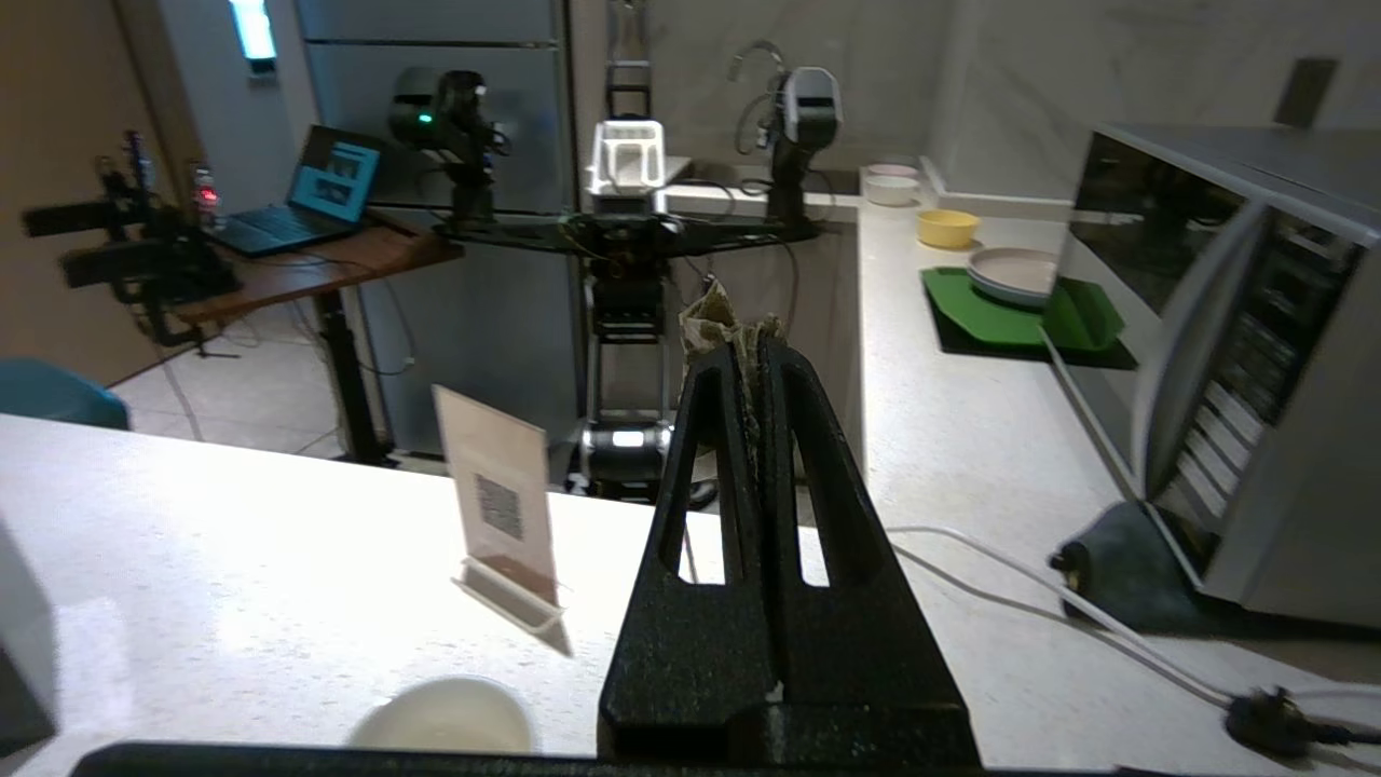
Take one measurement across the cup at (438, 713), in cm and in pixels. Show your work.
Real size ≈ 7.7 cm
Edge pixels: (371, 711), (531, 716)
Apparent size = √((531 − 371)² + (716 − 711)²) = 160 px
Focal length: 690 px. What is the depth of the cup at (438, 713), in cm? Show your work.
Distance from the camera = focal length × real size ÷ apparent size = 690 × 7.7 ÷ 160 = 33.2 cm
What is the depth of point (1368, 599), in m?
0.441
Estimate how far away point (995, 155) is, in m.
1.379
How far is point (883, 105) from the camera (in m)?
1.797
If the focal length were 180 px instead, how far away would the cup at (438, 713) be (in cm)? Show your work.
Distance from the camera = focal length × real size ÷ apparent size = 180 × 7.7 ÷ 160 = 8.7 cm
